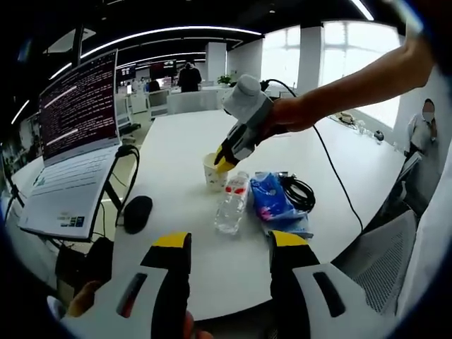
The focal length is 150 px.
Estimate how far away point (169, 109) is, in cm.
105.4
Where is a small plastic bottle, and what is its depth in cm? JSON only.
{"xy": [231, 208], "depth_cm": 28.2}
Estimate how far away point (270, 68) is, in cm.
353.9
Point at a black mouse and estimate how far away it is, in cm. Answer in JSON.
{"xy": [137, 211], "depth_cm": 27.5}
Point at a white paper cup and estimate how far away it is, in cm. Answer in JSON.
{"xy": [215, 180], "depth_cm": 35.2}
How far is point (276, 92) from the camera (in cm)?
352.1
